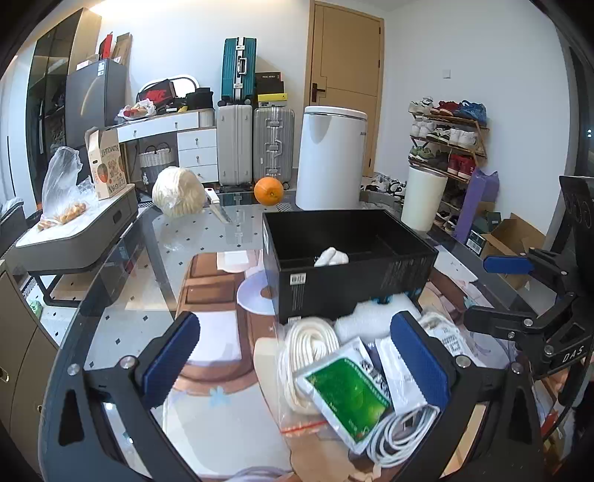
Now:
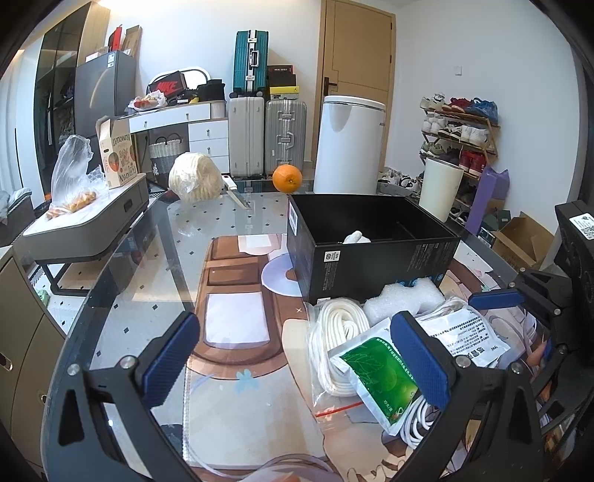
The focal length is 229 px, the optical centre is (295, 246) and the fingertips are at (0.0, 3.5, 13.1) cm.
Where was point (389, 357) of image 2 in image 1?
[356, 378]
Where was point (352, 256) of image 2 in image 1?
[320, 277]
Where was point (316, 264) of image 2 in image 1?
[282, 287]
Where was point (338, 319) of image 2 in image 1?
[306, 339]
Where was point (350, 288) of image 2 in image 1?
[321, 306]
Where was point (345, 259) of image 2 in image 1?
[312, 281]
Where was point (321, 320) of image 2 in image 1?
[289, 340]
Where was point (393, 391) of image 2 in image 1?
[359, 411]
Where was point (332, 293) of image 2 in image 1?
[303, 312]
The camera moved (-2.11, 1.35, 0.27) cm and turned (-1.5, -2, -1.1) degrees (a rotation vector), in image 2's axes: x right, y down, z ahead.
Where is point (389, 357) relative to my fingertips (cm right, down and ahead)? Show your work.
In image 1: (356, 378)
Lens distortion: too large to triangulate
Estimated depth ≈ 14.4 cm
Right of the camera ≈ 6.9 cm
Down from the camera ≈ 8.2 cm
From the fingertips = (right, down, depth) − fingertips = (6.9, 8.2, 14.4) − (0.0, 3.5, 13.1) = (6.9, 4.7, 1.3) cm
Would closing now pinch that exact spot? no
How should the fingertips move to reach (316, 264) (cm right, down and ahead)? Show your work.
In image 1: (282, 287)
Lens distortion: small
Corrected for the turn = (282, 287) rotated by (1.5, 2, 1.1) degrees = (289, 281)
Shift in x = 289 − 316 = -27 px
Pixels from centre = 289 − 295 = -6 px
Depth = (focal length × move right − pixels from centre × move ahead) ÷ shift = (229 × (-2.11) − (-6) × 0.27) ÷ (-27) = (-483.19 − (-1.62)) ÷ (-27) = -481.57 ÷ (-27) = 17.8 cm
Right of the camera = (x − centre x) × depth ÷ focal length = (316 − 295) × 17.8 ÷ 229 = 1.6 cm
Down from the camera = (y − centre y) × depth ÷ focal length = (264 − 246) × 17.8 ÷ 229 = 1.4 cm
From the fingertips = (right, down, depth) − fingertips = (1.6, 1.4, 17.8) − (0.0, 3.5, 13.1) = (1.6, -2.1, 4.7) cm
Would closing now pinch that exact spot? no
